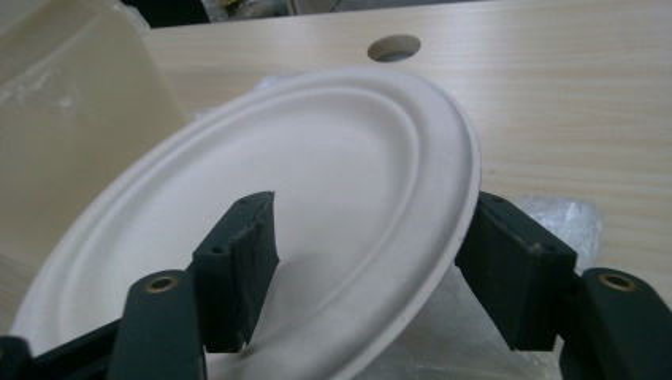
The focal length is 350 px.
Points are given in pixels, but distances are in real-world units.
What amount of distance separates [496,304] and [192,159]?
0.525 feet

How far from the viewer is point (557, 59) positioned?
26.3 cm

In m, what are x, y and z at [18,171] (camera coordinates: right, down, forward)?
(-0.153, -0.010, 0.166)

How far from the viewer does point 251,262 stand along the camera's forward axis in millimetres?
79

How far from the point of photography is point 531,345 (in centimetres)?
7.2

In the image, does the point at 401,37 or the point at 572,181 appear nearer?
the point at 572,181

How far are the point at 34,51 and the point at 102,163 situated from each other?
64mm

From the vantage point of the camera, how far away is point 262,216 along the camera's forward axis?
0.087 m

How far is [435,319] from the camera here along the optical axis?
0.160 meters

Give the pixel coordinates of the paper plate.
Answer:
(317, 206)

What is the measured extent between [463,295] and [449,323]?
0.61 inches

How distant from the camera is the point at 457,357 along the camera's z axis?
0.490ft

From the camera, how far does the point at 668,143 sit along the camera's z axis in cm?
19.6

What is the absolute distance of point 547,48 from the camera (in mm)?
274

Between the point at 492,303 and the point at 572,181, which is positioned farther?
the point at 572,181

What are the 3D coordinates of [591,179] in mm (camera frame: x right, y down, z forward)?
(145, -7, 192)

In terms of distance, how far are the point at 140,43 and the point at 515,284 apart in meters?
0.243

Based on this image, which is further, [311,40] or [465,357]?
[311,40]
